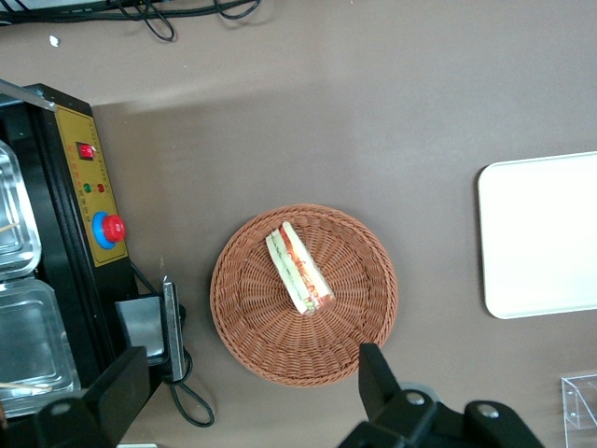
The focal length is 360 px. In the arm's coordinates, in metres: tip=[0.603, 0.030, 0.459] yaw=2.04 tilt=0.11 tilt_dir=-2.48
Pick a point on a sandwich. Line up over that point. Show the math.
Sandwich: at (298, 267)
Spot straight below the gripper: (297, 250)
Error right in the image ≈ 0.003 m
Error up in the image ≈ -0.023 m
Image right, in the arm's axes = (cos(yaw), sin(yaw)) = (cos(2.04), sin(2.04)) = (-0.452, 0.892)
Image up, in the arm's axes = (-sin(yaw), cos(yaw)) = (-0.892, -0.452)
Move = error right × image right + error up × image up = 0.003 × (-0.452, 0.892) + (-0.023) × (-0.892, -0.452) = (0.019, 0.013) m
New position = tip + move = (0.603, 0.030) + (0.019, 0.013) = (0.622, 0.043) m
Length of the move = √(0.019² + 0.013²) = 0.023 m
Lined up before moving (within 0.02 m)? 0.023 ≥ 0.02, so no
